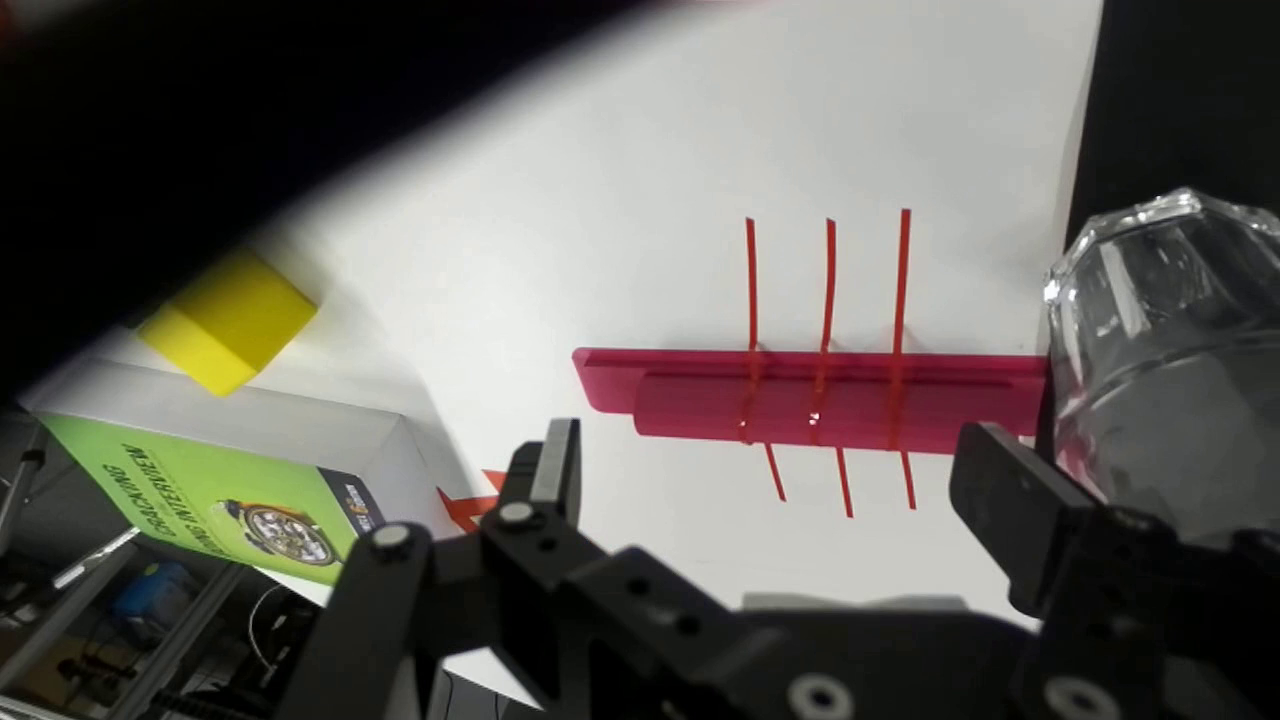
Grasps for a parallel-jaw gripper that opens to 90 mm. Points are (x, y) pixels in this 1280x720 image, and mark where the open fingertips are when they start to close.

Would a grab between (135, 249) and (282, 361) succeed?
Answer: Yes

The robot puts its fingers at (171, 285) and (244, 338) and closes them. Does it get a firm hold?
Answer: No

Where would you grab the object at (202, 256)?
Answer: [[139, 243], [287, 359]]

